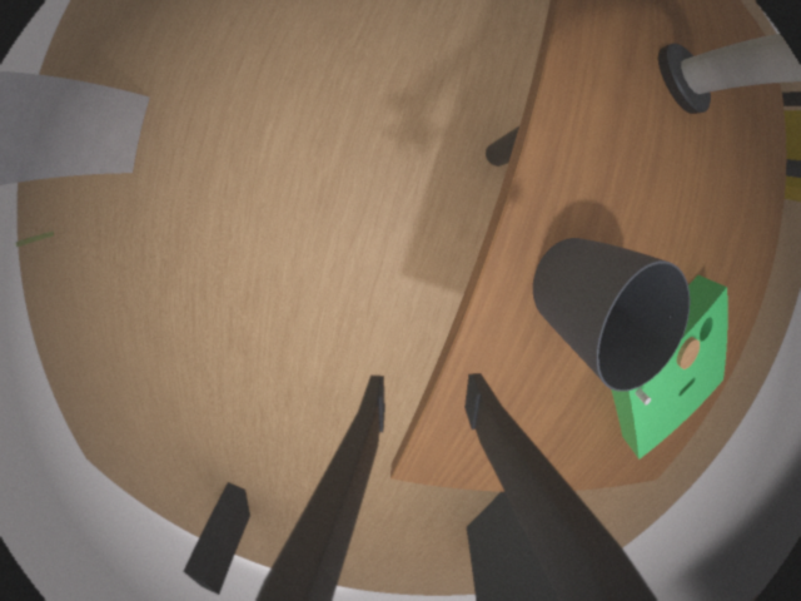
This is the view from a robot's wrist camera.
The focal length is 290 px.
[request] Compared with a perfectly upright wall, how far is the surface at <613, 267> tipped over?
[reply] 0 deg
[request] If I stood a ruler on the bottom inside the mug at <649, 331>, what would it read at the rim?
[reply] 105 mm
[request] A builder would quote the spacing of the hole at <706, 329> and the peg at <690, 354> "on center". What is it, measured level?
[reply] 41 mm
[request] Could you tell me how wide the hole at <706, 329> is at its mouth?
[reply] 31 mm
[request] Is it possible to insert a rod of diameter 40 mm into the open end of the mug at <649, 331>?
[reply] Yes
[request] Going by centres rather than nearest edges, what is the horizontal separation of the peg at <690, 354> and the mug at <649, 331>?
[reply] 168 mm
